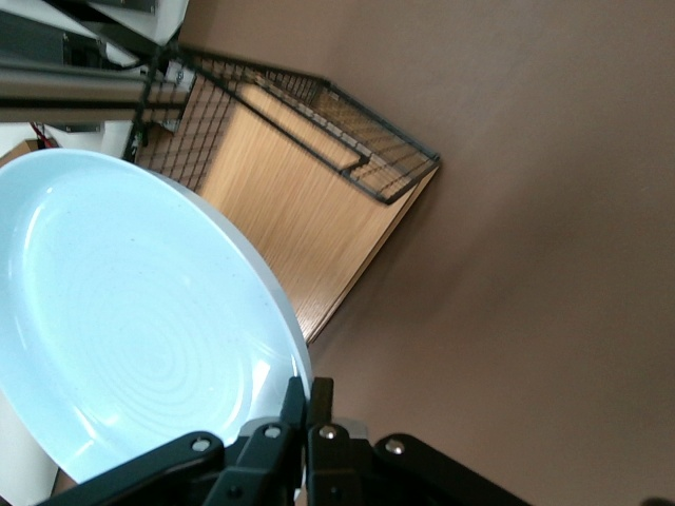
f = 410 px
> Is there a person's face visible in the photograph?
No, there is not.
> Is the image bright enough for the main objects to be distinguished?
Yes, the lighting is sufficient for the main objects to be seen clearly.
> I want to know how far the plate at pixel (x=127, y=315) is from the camera. Report lengths in cm. Leave out the unit.
18.6
> what depth is the surface at (x=425, y=450) at
Report lengths in cm. Leave out the unit.
10.8
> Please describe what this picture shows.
A black gripper is at the edge of a large, glossy, pale blue plate, with a black wire basket and a light wood-grained panel behind it against a plain brownish surface.
